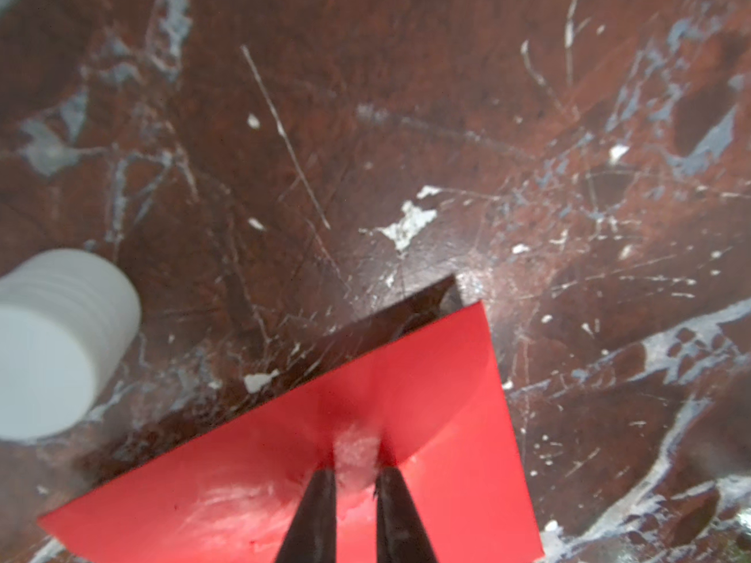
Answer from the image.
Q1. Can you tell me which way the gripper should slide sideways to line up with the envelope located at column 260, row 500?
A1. Left

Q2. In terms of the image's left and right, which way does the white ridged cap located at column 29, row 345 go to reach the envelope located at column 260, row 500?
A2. Right

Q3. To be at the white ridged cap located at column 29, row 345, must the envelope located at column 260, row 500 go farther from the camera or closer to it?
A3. Closer

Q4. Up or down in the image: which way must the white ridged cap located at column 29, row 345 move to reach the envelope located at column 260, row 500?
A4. Down

